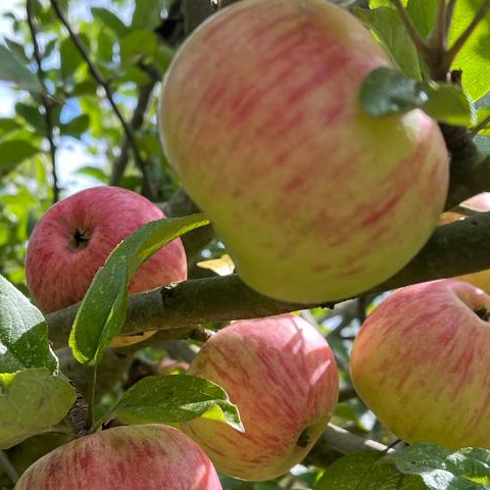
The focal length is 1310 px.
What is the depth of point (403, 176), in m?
0.37
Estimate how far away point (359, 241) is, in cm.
36.9
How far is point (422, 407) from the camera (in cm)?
53.9
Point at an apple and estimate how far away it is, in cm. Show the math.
Location: (300, 149)
Edge pixels: (214, 14), (383, 278)
Apparent span = √((383 - 214)² + (278 - 14)²) = 313 px
Actual span ≈ 8.8 cm
Depth = focal length × actual span / apparent span = 1310 × 8.8 / 313 = 36.8 cm
